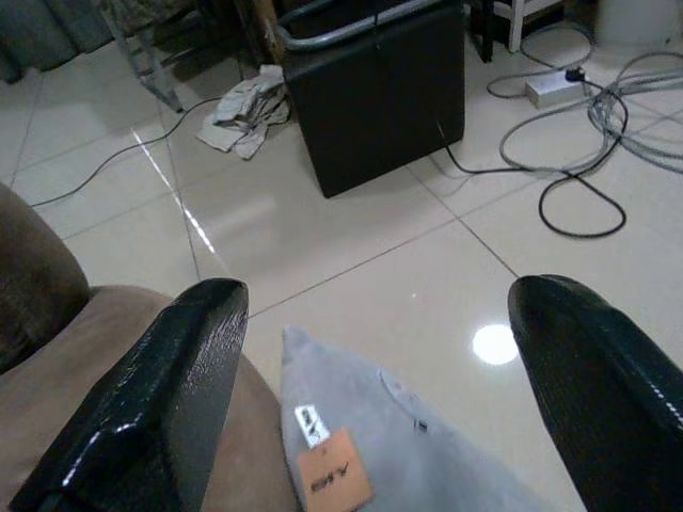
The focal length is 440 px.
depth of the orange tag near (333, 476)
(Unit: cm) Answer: I'd say 27.9 cm.
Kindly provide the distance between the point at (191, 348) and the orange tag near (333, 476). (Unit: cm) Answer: Around 24.5 cm, point to point.
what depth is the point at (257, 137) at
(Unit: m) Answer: Depth: 1.222 m.
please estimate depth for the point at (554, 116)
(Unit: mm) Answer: About 1031 mm from the camera.
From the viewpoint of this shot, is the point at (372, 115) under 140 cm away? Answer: Yes.
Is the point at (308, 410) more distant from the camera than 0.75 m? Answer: No.
